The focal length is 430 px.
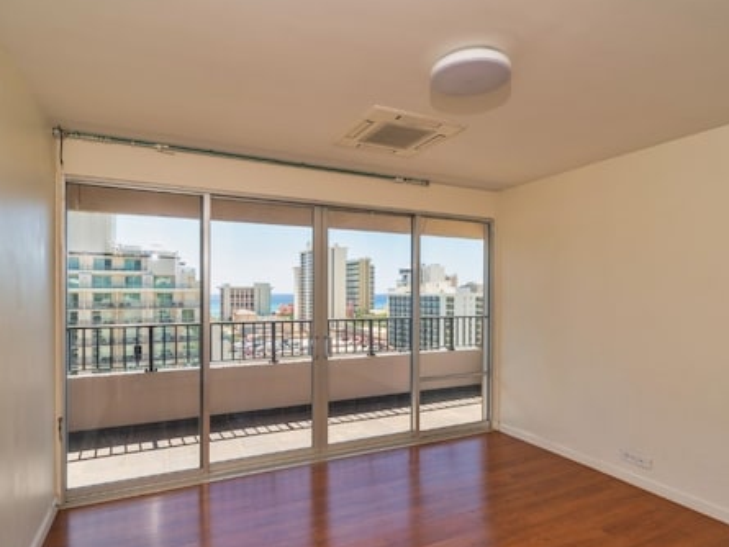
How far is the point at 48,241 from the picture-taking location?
2.68 m

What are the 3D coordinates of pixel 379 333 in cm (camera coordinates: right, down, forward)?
(14, 57, 407)

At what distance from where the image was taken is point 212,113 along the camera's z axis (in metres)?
2.63

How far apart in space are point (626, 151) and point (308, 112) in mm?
2408

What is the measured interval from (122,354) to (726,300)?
4133mm

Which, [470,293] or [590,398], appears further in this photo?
[470,293]

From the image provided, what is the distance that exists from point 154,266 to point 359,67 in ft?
6.97

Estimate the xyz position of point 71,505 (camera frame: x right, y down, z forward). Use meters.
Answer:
(-1.97, 1.56, 2.84)

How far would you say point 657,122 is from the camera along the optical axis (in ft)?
8.84

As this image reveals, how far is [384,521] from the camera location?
268 centimetres

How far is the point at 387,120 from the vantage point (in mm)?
2661

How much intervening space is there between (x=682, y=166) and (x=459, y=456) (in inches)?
112

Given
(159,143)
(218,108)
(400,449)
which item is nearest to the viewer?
(218,108)

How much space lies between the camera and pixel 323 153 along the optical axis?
132 inches

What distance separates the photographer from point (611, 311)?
3419mm

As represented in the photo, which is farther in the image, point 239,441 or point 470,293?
point 470,293

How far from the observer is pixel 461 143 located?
3076 mm

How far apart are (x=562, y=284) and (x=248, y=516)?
314cm

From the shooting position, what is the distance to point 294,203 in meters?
3.65

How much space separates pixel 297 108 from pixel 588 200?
2547 mm

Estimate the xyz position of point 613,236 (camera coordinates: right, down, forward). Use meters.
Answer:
(1.98, -0.29, 3.42)

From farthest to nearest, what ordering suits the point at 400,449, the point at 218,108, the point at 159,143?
the point at 400,449 > the point at 159,143 > the point at 218,108

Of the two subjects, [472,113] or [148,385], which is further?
[148,385]
